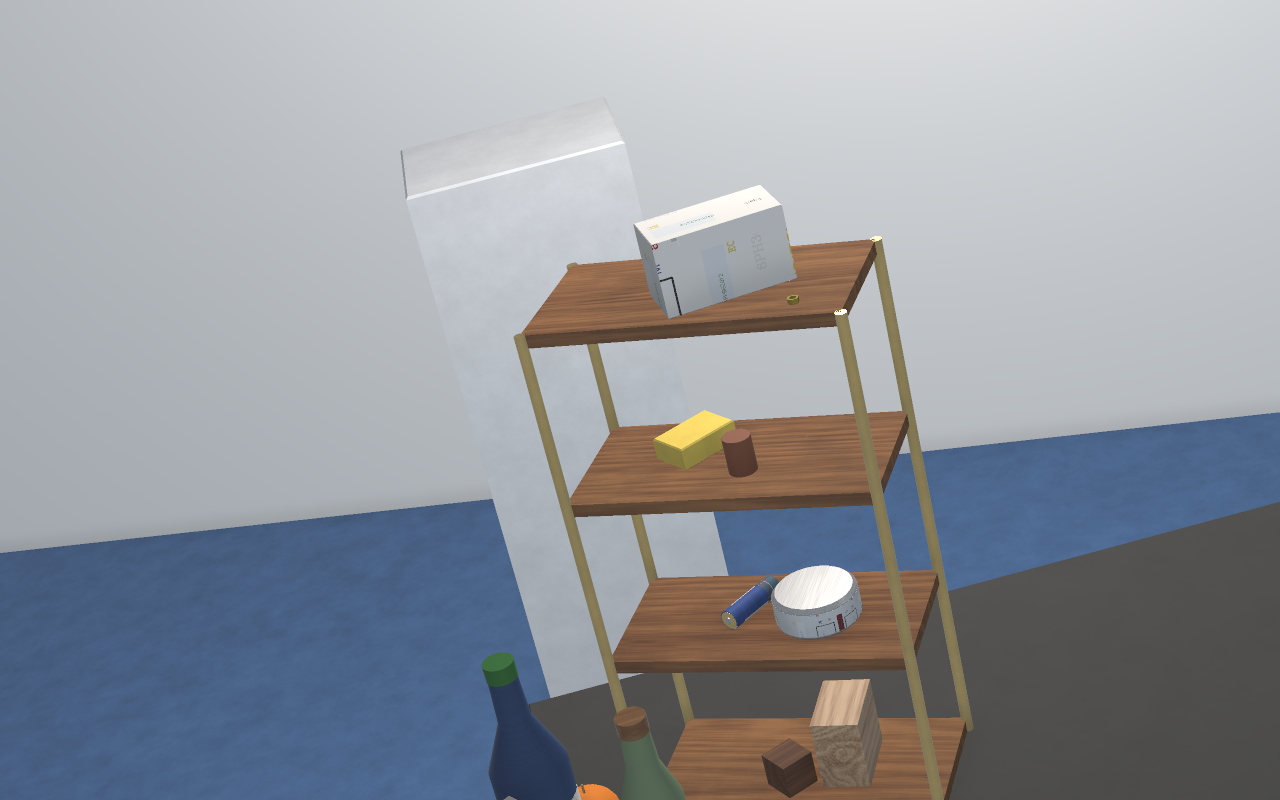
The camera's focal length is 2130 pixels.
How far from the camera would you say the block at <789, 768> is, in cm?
Approximately 212 centimeters.

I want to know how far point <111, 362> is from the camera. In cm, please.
Approximately 469 centimeters.

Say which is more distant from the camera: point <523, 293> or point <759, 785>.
Point <523, 293>.

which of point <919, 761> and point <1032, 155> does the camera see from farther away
Point <1032, 155>.

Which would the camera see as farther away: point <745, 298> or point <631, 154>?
Point <631, 154>.

